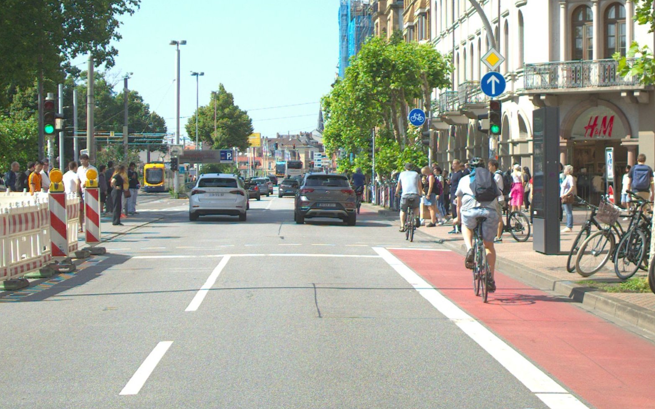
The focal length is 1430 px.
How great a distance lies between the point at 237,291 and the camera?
17.9 meters

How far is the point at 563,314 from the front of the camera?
15.8 metres

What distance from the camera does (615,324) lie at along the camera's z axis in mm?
14796

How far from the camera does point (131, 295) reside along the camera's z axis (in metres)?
17.8

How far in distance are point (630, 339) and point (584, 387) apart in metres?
3.32

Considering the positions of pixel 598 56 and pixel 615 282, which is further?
pixel 598 56

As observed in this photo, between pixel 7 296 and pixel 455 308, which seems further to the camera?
pixel 7 296

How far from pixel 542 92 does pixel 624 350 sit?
4048 cm

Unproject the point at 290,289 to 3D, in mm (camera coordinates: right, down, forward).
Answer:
(-471, 1080, 18275)

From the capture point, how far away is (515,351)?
12.3 m

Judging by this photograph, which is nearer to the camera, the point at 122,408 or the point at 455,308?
the point at 122,408

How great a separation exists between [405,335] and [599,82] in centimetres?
3925

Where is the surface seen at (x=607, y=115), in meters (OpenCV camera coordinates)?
(10.62, -3.35, 54.42)

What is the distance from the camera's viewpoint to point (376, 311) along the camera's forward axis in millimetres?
15877

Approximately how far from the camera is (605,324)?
14.8m

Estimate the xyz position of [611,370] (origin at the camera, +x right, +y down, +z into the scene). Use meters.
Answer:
(2.22, 1.29, 11.25)

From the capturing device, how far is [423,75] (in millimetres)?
58381

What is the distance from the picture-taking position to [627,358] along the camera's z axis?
11955 mm

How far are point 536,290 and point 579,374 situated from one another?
26.5 ft

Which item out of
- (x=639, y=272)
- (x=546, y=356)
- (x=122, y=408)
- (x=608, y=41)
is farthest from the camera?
(x=608, y=41)

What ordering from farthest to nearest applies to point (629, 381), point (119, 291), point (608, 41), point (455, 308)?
point (608, 41)
point (119, 291)
point (455, 308)
point (629, 381)

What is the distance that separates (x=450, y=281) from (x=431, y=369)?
9.33 metres

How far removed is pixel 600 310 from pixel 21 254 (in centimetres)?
807
